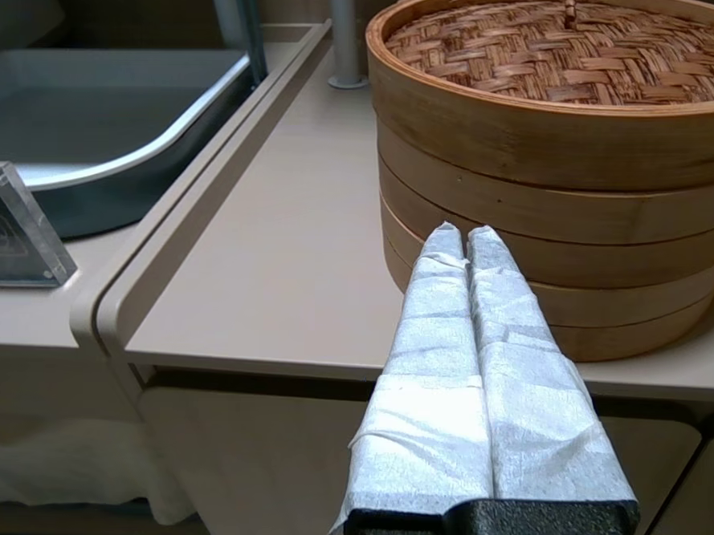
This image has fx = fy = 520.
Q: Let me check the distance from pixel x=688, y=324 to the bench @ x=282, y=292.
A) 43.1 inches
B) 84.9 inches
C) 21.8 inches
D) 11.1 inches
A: D) 11.1 inches
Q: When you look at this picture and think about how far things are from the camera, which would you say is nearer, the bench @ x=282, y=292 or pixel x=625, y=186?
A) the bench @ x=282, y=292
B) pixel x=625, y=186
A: B) pixel x=625, y=186
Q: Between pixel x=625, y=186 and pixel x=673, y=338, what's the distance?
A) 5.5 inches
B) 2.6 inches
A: A) 5.5 inches
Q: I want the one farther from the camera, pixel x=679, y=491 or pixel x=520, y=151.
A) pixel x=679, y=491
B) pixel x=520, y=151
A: A) pixel x=679, y=491
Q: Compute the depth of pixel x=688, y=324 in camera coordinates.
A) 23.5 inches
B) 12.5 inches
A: B) 12.5 inches
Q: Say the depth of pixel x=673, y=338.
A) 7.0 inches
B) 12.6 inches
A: B) 12.6 inches
